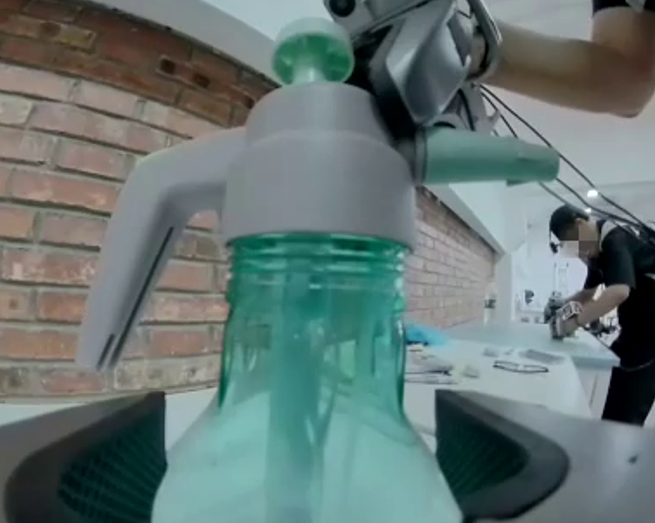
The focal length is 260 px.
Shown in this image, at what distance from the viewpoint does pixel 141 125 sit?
368 mm

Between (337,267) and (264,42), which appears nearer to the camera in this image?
(337,267)

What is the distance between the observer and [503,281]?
266.1cm

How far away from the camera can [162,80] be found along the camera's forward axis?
388mm

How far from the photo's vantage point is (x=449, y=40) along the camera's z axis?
80 millimetres

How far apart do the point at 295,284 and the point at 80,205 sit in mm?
449

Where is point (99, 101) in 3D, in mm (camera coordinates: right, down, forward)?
(-379, -278, 309)

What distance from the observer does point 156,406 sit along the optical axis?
65mm

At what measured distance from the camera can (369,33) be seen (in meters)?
0.126

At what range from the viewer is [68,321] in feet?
0.920

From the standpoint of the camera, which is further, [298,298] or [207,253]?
[207,253]

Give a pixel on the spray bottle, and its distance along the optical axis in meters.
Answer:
(307, 395), 0.059 meters

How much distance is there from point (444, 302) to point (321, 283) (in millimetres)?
1510

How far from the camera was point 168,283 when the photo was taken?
40.5 centimetres

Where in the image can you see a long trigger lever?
(146, 258)

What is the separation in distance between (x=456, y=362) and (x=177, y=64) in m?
1.012

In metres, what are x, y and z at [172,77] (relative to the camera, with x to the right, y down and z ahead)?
(-0.297, -0.368, 0.402)

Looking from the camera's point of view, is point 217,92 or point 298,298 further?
point 217,92

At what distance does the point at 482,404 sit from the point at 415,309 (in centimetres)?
111.2
